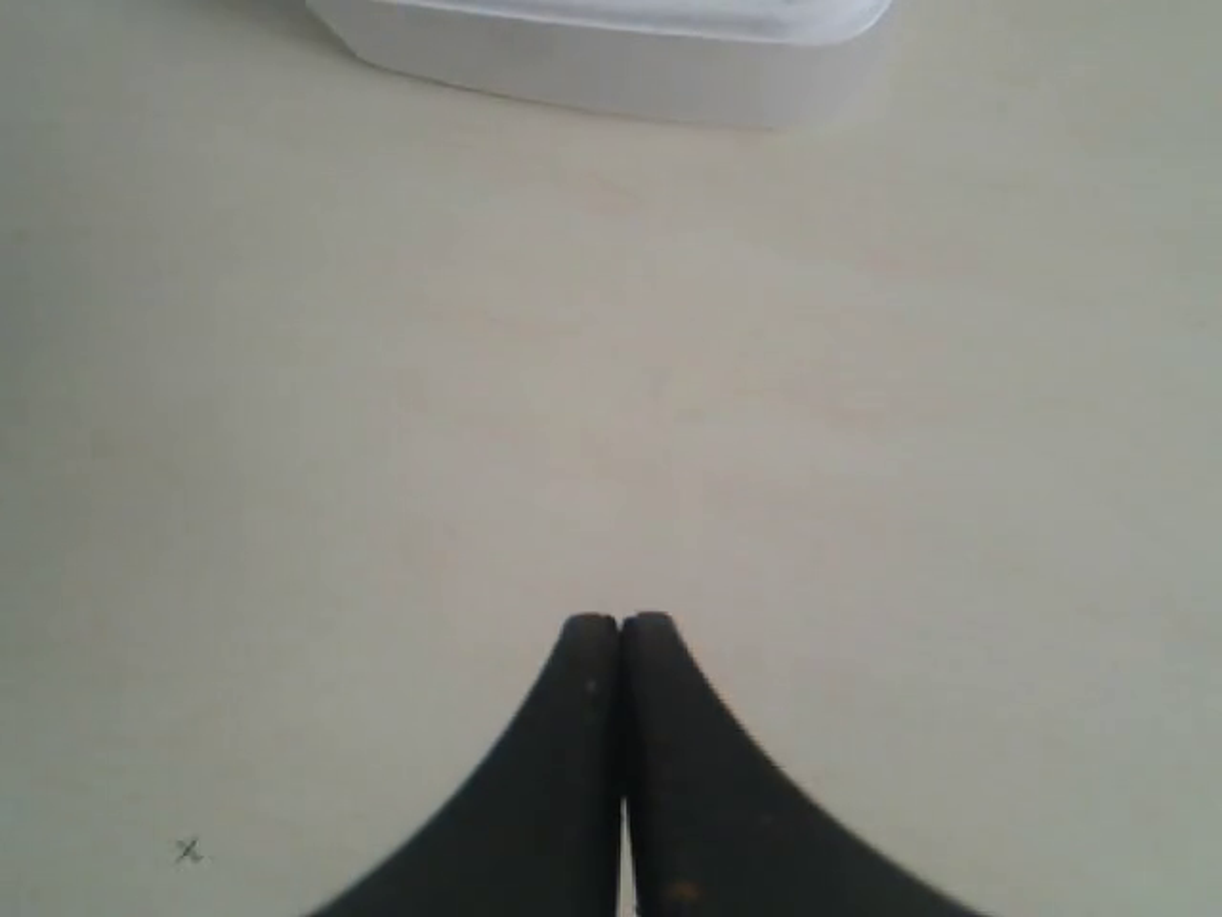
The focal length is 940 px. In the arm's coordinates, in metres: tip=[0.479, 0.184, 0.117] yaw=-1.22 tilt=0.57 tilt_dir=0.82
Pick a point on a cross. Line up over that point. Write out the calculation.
Cross: at (186, 849)
Going straight down, the gripper lands at: (754, 618)
Error right in the image ≈ -0.177 m
Error up in the image ≈ -0.077 m
Image right, in the arm's axes = (cos(yaw), sin(yaw)) = (cos(-1.22), sin(-1.22)) = (0.344, -0.939)
Image up, in the arm's axes = (-sin(yaw), cos(yaw)) = (0.939, 0.344)
Move = error right × image right + error up × image up = -0.177 × (0.344, -0.939) + (-0.077) × (0.939, 0.344) = (-0.133, 0.140) m
Goal = tip + move = (0.479, 0.184) + (-0.133, 0.140) = (0.346, 0.324) m
Length of the move = √((-0.133)² + 0.140²) = 0.193 m
Already lined up (within 0.02 m)? 0.193 ≥ 0.02, so no
